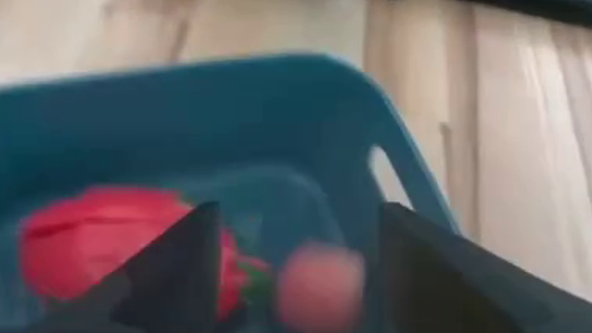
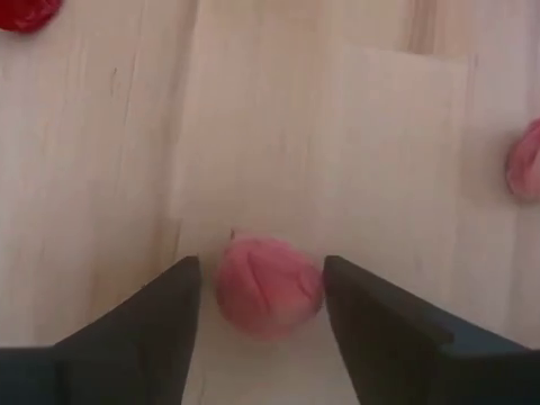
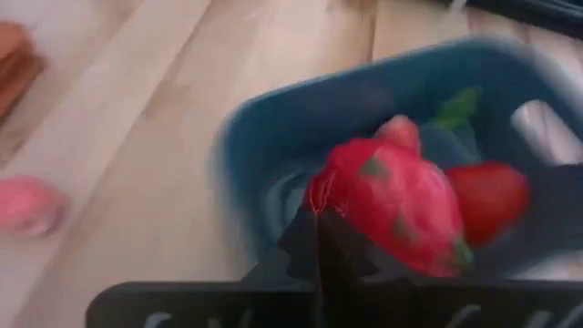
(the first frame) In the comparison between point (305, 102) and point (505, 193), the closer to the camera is point (305, 102).
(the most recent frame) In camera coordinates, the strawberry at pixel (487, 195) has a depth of 12.2 centimeters.
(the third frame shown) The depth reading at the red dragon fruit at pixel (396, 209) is 10.0 centimeters.
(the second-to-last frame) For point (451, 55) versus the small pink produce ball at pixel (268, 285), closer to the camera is the small pink produce ball at pixel (268, 285).
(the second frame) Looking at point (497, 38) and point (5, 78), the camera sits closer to point (5, 78).
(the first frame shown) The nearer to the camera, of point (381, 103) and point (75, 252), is point (75, 252).
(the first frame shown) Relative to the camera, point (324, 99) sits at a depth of 18.9 centimeters.
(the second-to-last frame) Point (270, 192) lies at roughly 11.5 centimeters from the camera.
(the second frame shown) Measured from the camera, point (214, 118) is 11.4 centimeters away.
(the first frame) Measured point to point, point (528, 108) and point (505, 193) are 6.0 centimeters apart.
